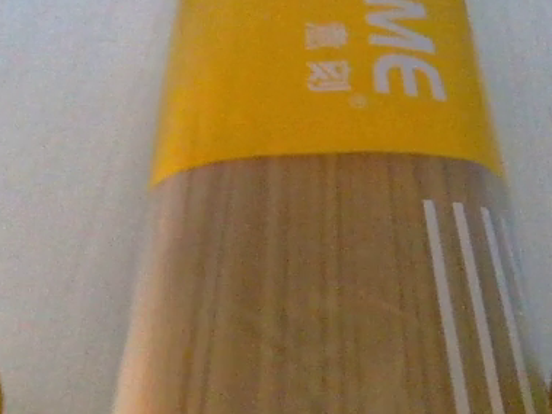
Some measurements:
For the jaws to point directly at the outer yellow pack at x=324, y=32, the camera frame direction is up.
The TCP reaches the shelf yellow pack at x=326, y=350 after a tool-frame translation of 9 millimeters to the right, 5 millimeters up and 2 millimeters forward.
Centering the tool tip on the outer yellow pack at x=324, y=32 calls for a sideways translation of 12 millimeters to the right.
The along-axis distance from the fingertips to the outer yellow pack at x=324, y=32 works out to 64 millimeters.
